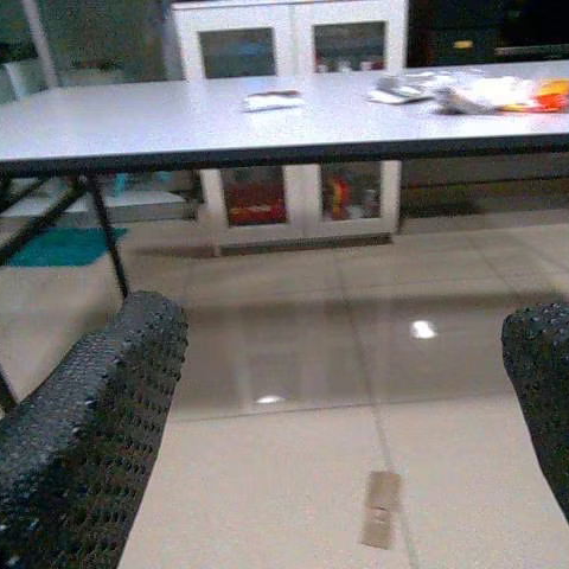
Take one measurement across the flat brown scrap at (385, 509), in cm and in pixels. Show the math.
Actual size ≈ 6.3 cm
Edges: (365, 507), (397, 511)
Size in pixels = √((397 − 365)² + (511 − 507)²) = 32 px
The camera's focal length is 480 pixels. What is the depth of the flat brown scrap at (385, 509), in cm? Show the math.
Depth = focal length × actual size ÷ size in pixels = 480 × 6.3 ÷ 32 = 94.5 cm
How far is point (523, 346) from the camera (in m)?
0.093
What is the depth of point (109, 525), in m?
0.068
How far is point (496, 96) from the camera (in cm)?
71.2
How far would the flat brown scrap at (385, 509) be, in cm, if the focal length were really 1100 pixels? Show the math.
Depth = focal length × actual size ÷ size in pixels = 1100 × 6.3 ÷ 32 = 216.6 cm
